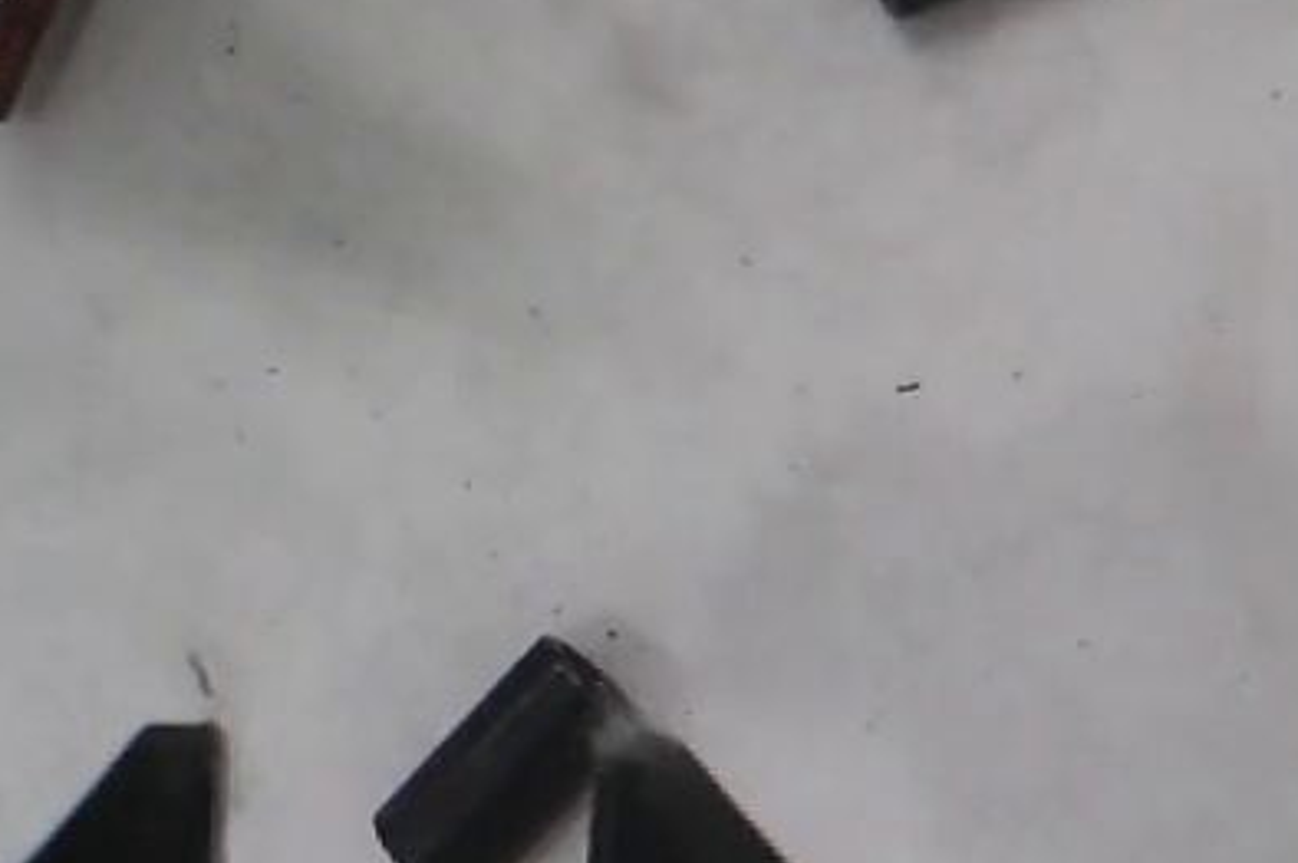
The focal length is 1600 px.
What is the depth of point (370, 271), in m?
0.230
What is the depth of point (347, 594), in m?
0.225
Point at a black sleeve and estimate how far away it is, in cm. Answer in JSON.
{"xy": [489, 772], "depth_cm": 20.3}
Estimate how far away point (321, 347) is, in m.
0.231
